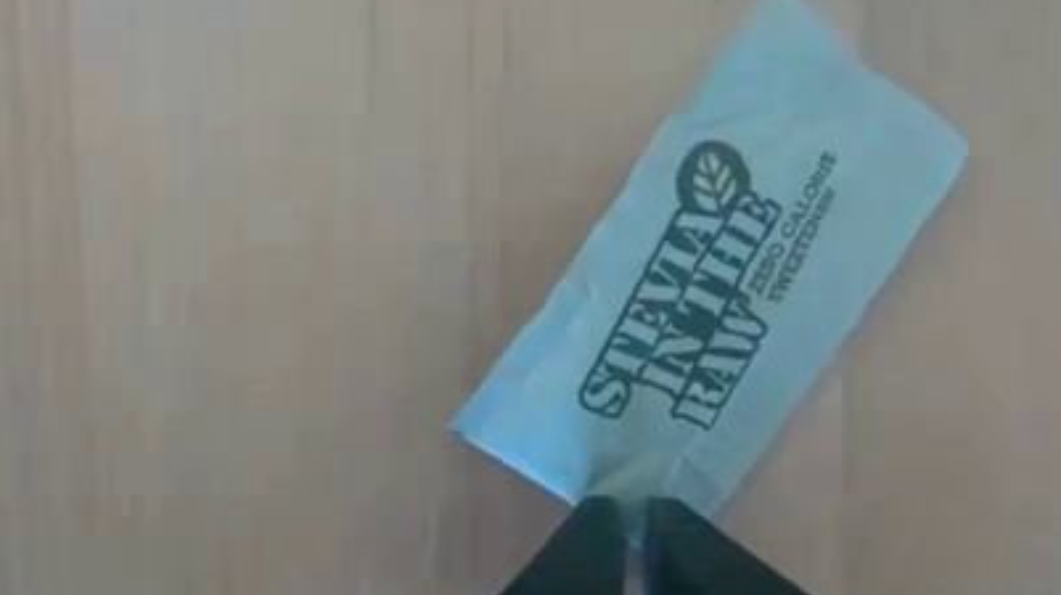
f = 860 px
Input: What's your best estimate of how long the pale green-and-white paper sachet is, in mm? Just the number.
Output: 59
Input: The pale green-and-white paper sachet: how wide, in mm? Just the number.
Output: 30
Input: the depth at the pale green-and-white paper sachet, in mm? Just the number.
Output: 97
